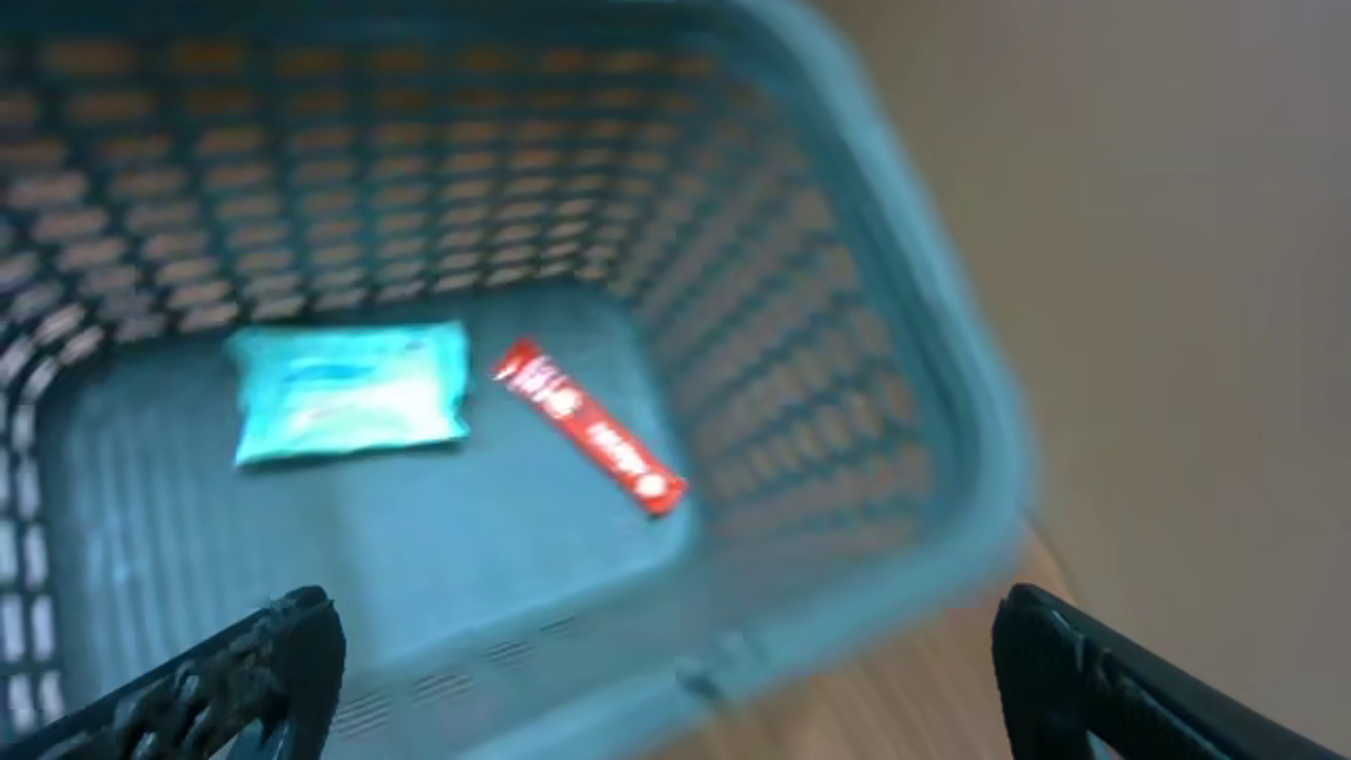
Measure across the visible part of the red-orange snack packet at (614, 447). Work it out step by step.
True size ≈ 15.9 cm
Opposite edges: (506, 353), (676, 501)
Size in pixels = √((676 − 506)² + (501 − 353)²) = 225 px
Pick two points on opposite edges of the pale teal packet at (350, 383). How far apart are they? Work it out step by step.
True size ≈ 7.6 cm
Opposite edges: (347, 331), (354, 451)
Size in pixels = √((354 − 347)² + (451 − 331)²) = 120 px
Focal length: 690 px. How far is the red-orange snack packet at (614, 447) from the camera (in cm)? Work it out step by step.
Distance from the camera = focal length × true size / size in pixels = 690 × 15.9 / 225 = 48.8 cm
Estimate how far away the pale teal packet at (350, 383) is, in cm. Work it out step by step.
Distance from the camera = focal length × true size / size in pixels = 690 × 7.6 / 120 = 43.7 cm
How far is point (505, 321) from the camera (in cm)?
49.2
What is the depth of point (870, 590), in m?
0.231
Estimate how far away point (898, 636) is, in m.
0.550
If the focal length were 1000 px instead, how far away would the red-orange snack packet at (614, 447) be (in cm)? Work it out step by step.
Distance from the camera = focal length × true size / size in pixels = 1000 × 15.9 / 225 = 70.7 cm
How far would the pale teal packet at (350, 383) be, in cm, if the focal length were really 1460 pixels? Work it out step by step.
Distance from the camera = focal length × true size / size in pixels = 1460 × 7.6 / 120 = 92.5 cm
